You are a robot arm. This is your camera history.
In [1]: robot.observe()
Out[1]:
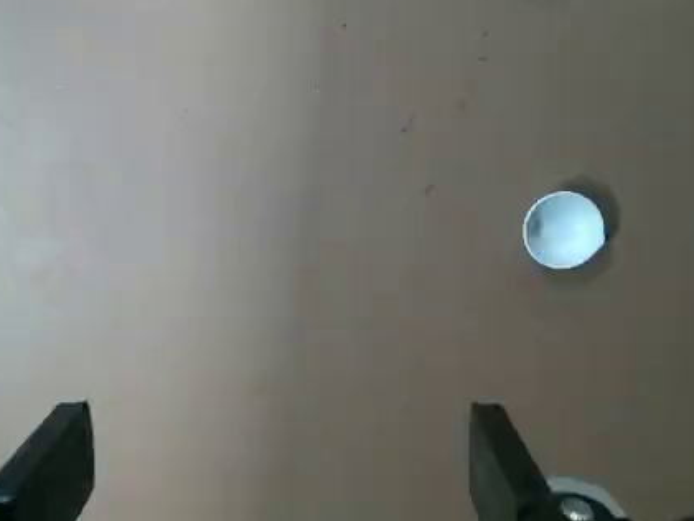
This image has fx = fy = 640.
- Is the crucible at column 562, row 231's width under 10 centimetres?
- Yes.
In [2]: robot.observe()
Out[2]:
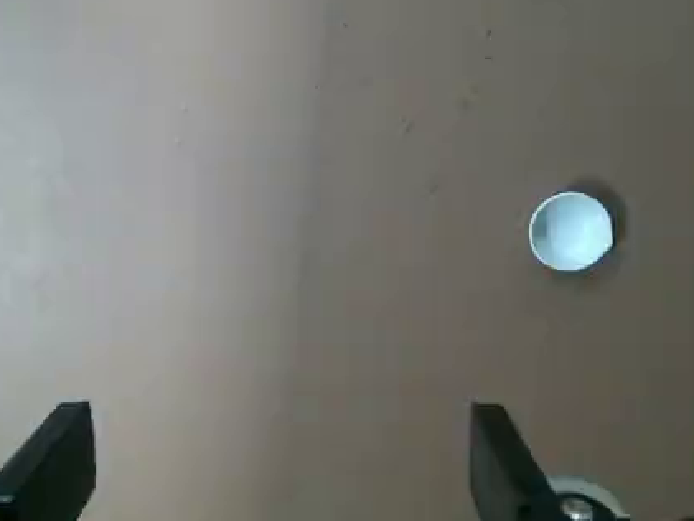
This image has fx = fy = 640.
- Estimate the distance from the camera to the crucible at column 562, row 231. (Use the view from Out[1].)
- The depth is 54.5 centimetres.
